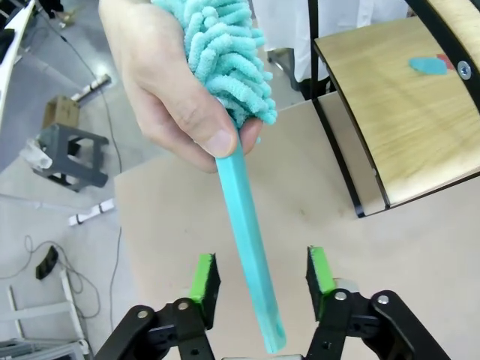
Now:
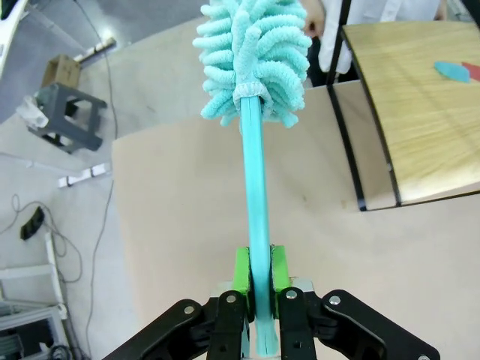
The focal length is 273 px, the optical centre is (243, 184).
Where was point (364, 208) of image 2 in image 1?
[362, 214]
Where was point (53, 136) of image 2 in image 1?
[59, 176]
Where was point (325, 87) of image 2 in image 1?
[310, 101]
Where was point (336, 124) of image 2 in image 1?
[325, 135]
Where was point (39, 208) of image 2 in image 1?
[52, 247]
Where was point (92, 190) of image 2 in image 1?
[103, 225]
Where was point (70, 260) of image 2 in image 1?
[88, 296]
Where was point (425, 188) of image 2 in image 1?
[413, 187]
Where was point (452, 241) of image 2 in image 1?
[456, 234]
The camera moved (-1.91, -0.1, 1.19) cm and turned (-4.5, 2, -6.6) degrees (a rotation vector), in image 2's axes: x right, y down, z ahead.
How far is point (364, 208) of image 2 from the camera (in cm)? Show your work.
Match in image 1: (362, 214)
Lens distortion: too large to triangulate
Estimated depth ≈ 37.5 cm
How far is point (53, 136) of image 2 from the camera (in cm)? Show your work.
Match in image 1: (59, 176)
Lens distortion: too large to triangulate
Estimated depth ≈ 143.6 cm
